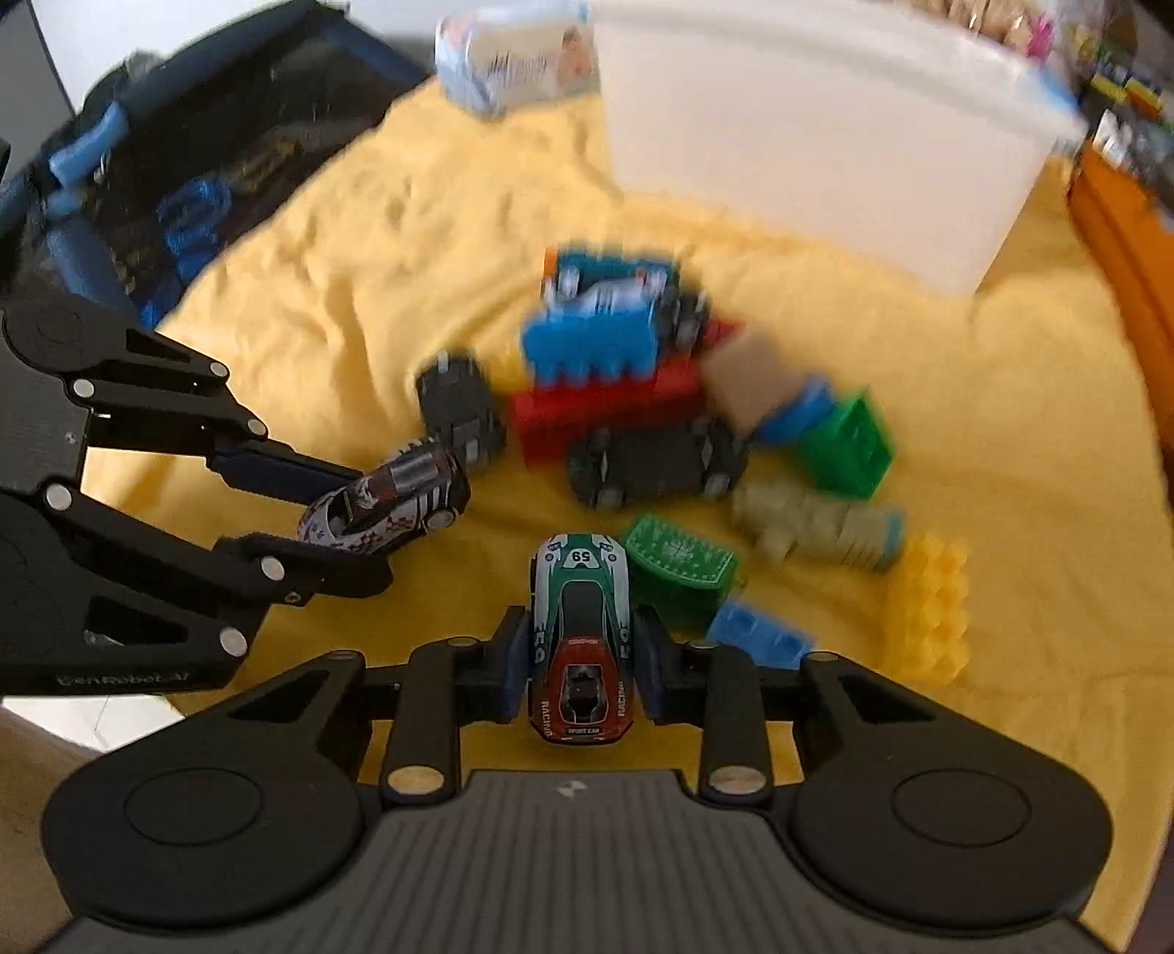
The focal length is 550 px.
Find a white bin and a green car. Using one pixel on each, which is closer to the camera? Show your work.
White bin: pixel (886, 133), depth ≈ 18.0 cm
Green car: pixel (580, 650), depth ≈ 11.4 cm
Comparison: 11.4 < 18.0
Answer: green car
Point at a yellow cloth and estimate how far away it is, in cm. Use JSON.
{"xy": [1009, 398], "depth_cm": 20.4}
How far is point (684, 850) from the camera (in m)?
0.045
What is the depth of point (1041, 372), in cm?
21.0
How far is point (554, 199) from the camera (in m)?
0.286
